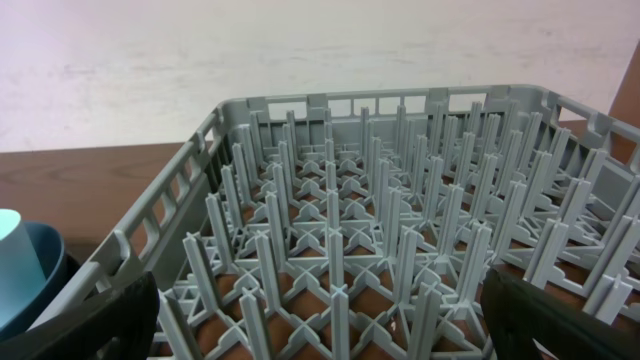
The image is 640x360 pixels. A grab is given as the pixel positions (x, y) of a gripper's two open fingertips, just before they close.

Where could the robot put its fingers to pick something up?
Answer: [[416, 183], [450, 188]]

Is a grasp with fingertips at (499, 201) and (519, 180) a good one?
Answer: No

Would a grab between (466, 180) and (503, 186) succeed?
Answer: Yes

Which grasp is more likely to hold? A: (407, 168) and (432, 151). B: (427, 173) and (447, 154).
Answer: A

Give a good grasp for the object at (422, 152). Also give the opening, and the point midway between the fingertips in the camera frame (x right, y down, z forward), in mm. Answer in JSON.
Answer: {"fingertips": [[406, 160], [433, 164]], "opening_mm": 33, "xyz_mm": [124, -20, 391]}

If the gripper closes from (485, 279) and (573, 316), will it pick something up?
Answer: No

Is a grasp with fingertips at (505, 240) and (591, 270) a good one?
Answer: Yes

